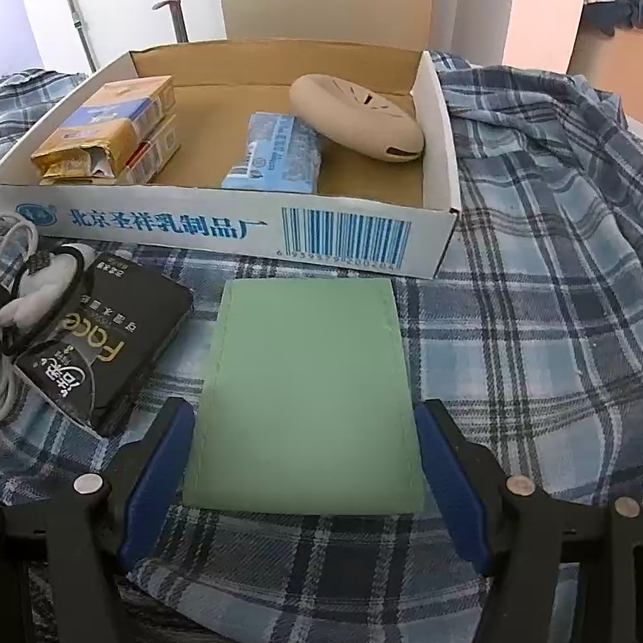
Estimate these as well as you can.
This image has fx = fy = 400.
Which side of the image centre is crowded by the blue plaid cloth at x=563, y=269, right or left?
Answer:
right
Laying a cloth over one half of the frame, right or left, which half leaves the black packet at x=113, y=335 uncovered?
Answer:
right
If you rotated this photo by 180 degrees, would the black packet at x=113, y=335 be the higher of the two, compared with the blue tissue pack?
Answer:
yes
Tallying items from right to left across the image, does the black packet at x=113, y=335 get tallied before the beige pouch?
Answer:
no
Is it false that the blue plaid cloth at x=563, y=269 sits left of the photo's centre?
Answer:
yes
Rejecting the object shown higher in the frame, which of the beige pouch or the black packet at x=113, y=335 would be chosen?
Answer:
the black packet
